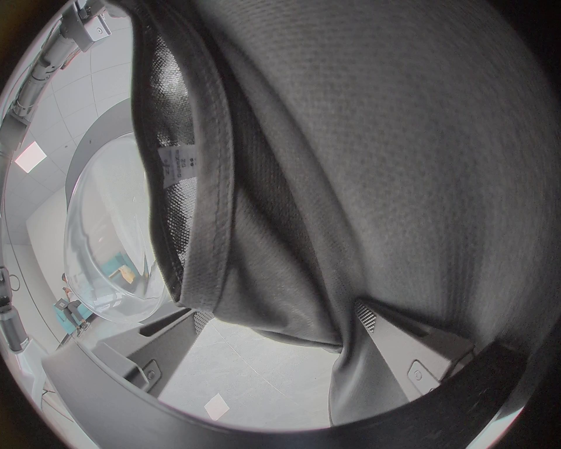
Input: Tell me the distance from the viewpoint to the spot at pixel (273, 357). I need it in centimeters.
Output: 33.8 cm.
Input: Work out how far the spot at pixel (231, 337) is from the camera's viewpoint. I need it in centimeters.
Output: 45.7 cm.
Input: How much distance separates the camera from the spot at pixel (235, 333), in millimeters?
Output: 470 mm.
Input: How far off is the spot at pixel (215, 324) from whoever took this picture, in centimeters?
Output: 54.0 cm.
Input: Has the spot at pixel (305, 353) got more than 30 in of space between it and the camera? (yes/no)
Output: No.
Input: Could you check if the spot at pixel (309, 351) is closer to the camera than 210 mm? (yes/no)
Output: No.
